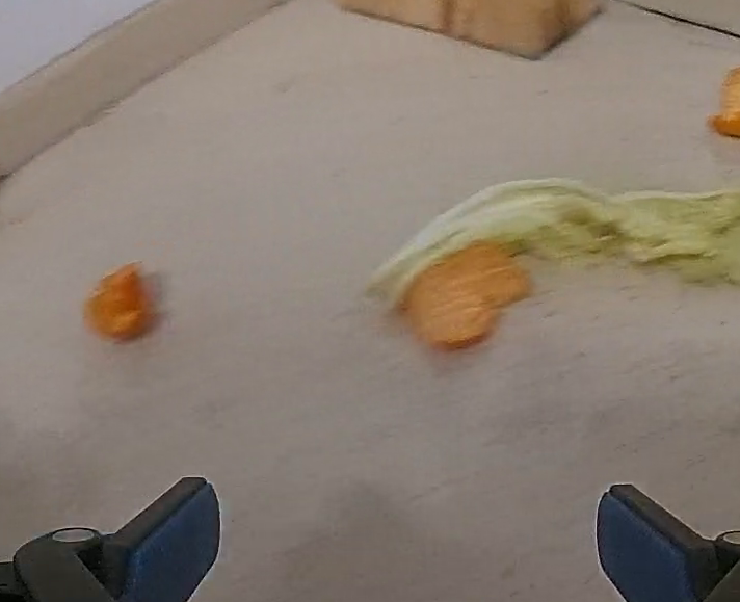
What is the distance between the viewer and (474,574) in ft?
0.695

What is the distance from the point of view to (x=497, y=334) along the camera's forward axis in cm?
27.1

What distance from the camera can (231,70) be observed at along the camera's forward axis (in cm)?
44.6

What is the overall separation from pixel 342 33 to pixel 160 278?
8.24 inches

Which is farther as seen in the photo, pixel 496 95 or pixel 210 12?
pixel 210 12

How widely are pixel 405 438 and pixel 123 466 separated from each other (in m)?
0.101

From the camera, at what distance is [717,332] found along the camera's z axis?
253 mm

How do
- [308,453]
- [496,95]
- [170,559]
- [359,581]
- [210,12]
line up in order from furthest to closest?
[210,12] → [496,95] → [308,453] → [359,581] → [170,559]

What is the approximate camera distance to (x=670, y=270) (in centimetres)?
27.6

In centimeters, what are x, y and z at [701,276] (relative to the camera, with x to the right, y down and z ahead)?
(12.1, -1.0, 26.8)

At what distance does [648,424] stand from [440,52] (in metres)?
0.258

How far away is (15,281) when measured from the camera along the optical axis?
347 mm

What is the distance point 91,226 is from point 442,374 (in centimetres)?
20.0

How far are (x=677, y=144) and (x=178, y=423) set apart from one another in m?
0.244

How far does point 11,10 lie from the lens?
0.387 m

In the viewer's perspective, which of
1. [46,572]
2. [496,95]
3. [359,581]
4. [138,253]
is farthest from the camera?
[496,95]

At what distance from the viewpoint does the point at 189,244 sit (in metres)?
0.339

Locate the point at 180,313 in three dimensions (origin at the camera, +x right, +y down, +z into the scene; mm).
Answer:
(-77, 5, 309)

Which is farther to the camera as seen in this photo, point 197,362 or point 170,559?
point 197,362

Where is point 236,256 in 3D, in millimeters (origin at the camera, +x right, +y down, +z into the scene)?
(-57, -19, 327)

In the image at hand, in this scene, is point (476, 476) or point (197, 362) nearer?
point (476, 476)

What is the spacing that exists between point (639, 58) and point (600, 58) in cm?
2.1

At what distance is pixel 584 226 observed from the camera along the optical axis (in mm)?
281
